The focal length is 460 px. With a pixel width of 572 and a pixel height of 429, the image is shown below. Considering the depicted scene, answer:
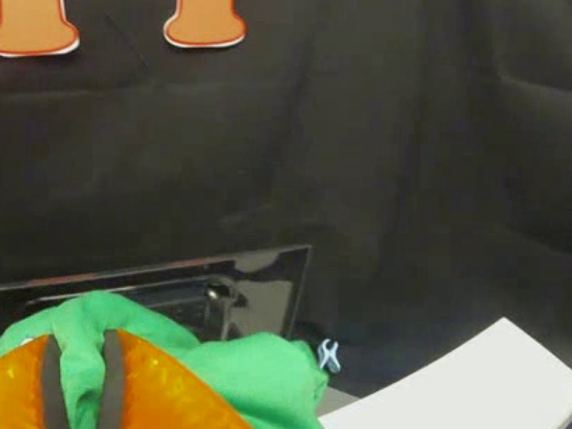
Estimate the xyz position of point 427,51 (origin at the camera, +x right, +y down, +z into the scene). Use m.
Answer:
(0.381, -0.416, 1.031)

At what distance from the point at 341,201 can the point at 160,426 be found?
105.7 centimetres

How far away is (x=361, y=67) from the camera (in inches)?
38.95

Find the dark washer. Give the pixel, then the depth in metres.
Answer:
[140, 287], 0.389 metres

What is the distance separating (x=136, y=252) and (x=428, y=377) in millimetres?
668

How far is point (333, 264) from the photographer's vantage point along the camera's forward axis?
1233 mm

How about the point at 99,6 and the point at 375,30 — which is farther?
the point at 375,30

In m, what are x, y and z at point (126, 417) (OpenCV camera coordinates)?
(-0.031, 0.055, 0.093)

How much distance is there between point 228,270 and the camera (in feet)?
1.394

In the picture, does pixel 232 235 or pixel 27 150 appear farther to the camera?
pixel 232 235

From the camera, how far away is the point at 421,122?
1.092m

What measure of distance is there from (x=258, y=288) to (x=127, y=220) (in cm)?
53.2

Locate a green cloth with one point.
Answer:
(238, 377)

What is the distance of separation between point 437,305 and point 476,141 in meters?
0.499

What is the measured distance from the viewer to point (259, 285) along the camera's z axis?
0.453m

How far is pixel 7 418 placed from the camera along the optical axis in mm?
81

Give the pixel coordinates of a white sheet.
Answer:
(462, 426)

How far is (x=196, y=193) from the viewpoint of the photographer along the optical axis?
93.9 cm

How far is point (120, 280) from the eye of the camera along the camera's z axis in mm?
378
